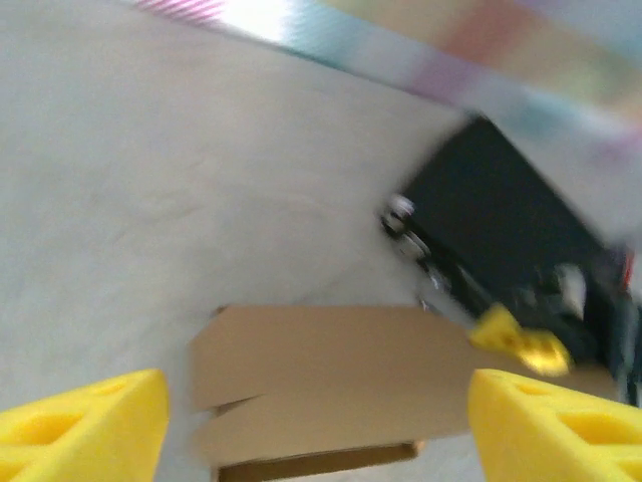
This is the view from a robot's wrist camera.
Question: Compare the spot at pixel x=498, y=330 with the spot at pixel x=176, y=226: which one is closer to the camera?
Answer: That's the spot at pixel x=498, y=330.

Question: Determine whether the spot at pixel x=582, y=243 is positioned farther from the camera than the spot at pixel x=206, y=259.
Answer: yes

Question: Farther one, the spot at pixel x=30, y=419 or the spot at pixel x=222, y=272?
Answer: The spot at pixel x=222, y=272 is deeper.

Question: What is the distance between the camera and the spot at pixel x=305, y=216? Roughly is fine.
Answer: I'd estimate 459 mm.

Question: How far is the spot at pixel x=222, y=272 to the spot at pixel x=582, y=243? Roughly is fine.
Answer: They're about 459 mm apart.

